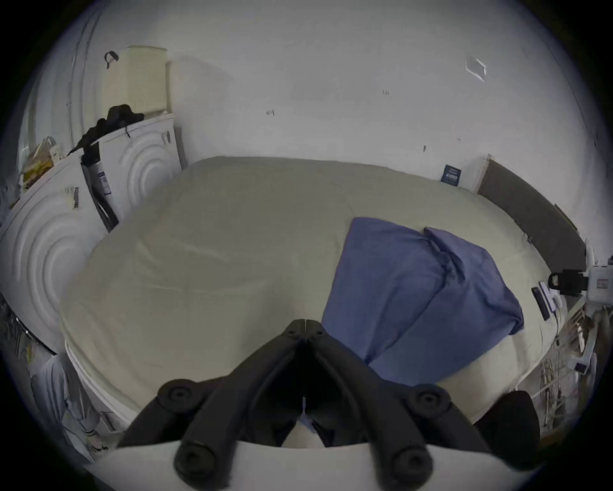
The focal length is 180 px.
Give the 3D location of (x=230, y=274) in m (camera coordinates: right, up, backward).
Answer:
(-0.141, -0.053, -0.316)

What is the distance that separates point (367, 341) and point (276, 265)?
0.211m

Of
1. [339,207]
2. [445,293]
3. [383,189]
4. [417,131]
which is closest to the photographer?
[445,293]

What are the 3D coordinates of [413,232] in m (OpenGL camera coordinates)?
(0.280, 0.037, -0.422)

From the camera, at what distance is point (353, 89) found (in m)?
0.722

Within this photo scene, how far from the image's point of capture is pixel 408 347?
0.233 meters

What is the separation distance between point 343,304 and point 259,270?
16.4 centimetres

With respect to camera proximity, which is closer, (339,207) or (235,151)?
(339,207)

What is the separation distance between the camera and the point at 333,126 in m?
0.874

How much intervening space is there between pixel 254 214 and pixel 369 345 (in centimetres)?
39.9

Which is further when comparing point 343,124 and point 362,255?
point 343,124

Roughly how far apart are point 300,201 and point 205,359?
46.1 cm

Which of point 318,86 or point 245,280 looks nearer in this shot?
point 245,280

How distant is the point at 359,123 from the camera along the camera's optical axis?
0.849 metres

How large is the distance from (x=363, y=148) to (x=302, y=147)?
36.0 centimetres

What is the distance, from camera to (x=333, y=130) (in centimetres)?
89.0

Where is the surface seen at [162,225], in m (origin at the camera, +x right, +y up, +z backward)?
(-0.414, 0.059, -0.410)

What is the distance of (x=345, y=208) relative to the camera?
515 mm

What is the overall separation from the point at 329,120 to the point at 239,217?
808 mm

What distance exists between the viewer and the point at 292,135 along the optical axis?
3.018ft

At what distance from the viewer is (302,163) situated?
0.890 m

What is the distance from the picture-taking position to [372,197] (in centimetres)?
59.5

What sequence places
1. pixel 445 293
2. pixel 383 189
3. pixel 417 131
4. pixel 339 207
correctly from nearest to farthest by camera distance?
pixel 445 293
pixel 339 207
pixel 383 189
pixel 417 131
